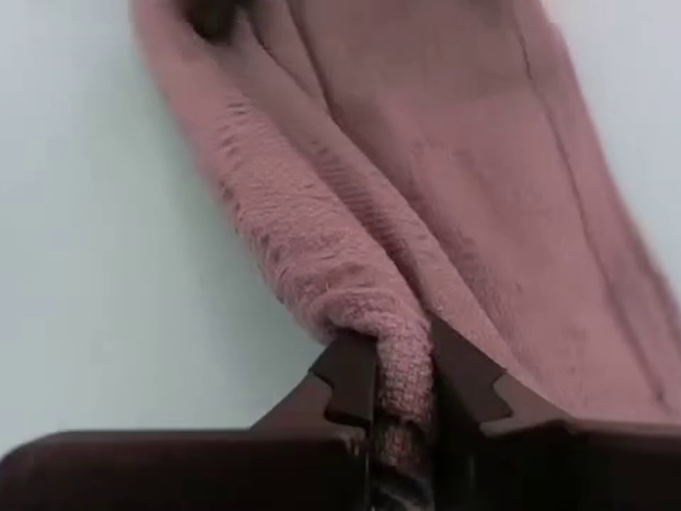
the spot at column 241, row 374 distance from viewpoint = 0.197 m
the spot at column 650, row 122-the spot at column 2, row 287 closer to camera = The spot at column 2, row 287
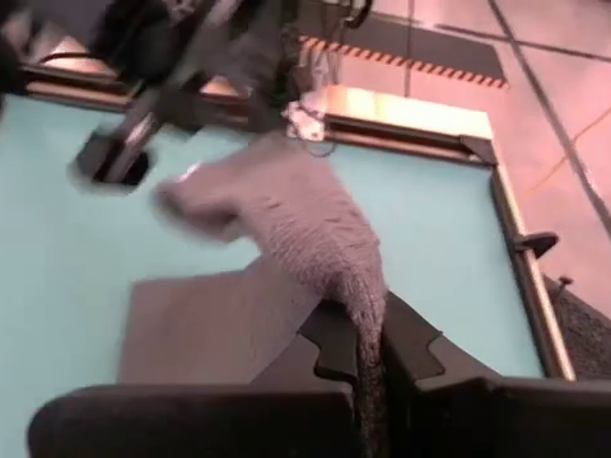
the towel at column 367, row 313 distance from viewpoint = 0.084 m
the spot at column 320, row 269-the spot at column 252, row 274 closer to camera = The spot at column 320, row 269
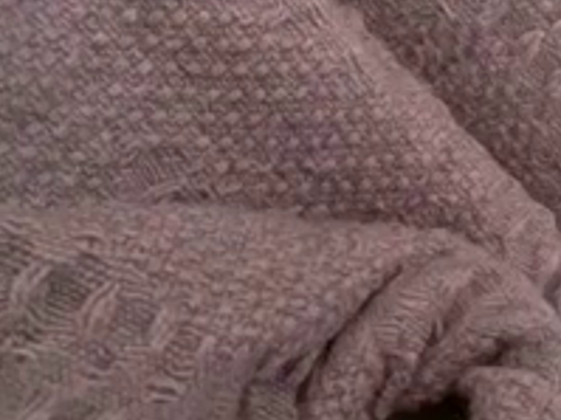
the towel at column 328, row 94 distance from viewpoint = 0.119 m
